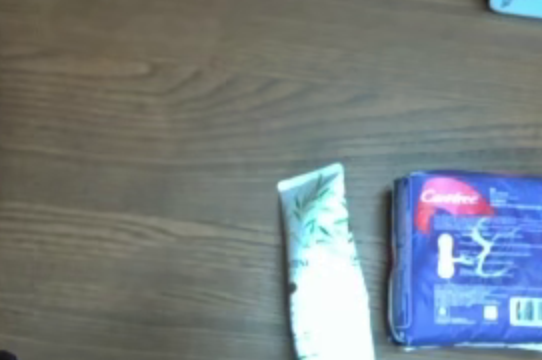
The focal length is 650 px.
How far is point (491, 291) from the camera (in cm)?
45.6
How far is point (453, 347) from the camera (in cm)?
50.0
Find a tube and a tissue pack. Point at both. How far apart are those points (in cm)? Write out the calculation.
Tube: pixel (325, 275), depth ≈ 44.8 cm
Tissue pack: pixel (481, 275), depth ≈ 45.7 cm
Offset across the image ≈ 10.9 cm
Depth offset = 45.7 − 44.8 = 0.9 cm
Total distance = √(offset across the image² + depth offset²) = √(10.9² + 0.9²) = 10.9 cm
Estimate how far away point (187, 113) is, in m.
0.513
